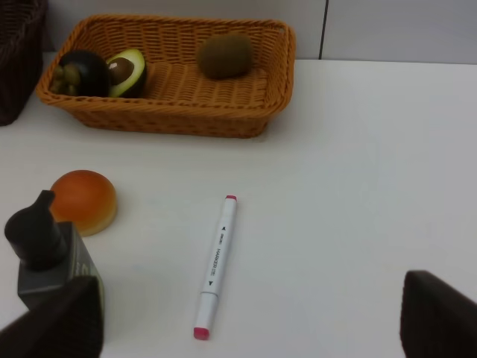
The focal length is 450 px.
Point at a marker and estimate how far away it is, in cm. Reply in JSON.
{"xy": [216, 260], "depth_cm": 42.6}
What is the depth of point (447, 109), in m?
0.583
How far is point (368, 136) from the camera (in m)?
0.554
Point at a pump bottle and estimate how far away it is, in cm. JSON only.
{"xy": [45, 250], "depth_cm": 31.0}
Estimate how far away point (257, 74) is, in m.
0.642
